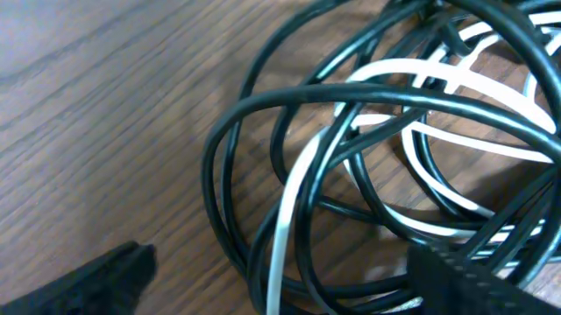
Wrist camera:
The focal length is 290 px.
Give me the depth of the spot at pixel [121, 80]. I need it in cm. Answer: Depth: 13.3 cm.
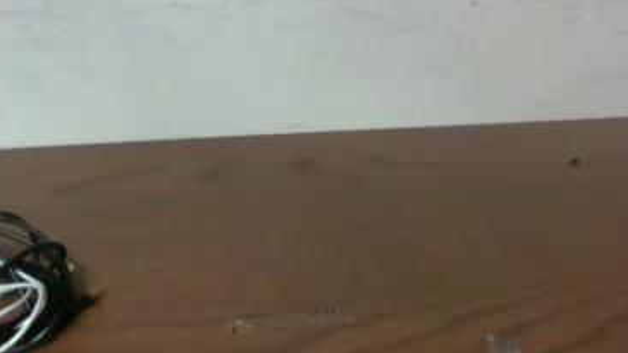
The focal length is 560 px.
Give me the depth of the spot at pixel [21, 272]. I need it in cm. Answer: Depth: 34.2 cm.
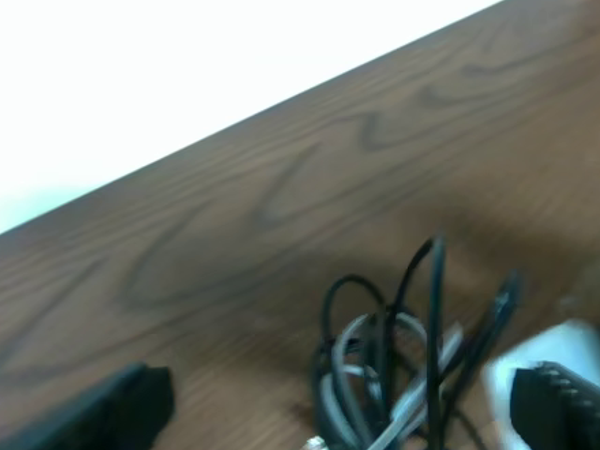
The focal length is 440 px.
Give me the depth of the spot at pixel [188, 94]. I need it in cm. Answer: Depth: 37.5 cm.
